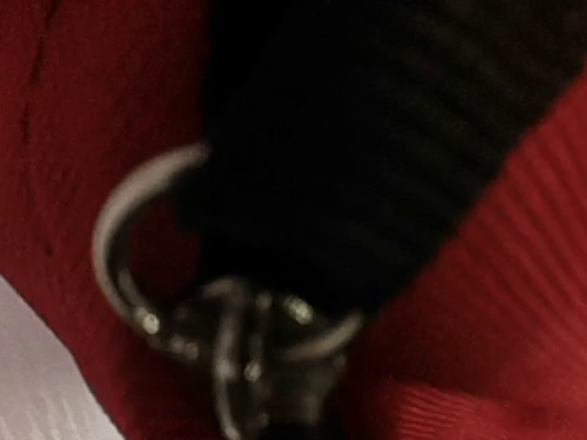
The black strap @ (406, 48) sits 0.05 metres from the camera.
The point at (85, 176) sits 0.07 metres from the camera.
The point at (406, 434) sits 0.08 metres from the camera.
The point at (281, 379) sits 0.06 metres from the camera.
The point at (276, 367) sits 0.06 metres from the camera.
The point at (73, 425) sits 0.11 metres from the camera.
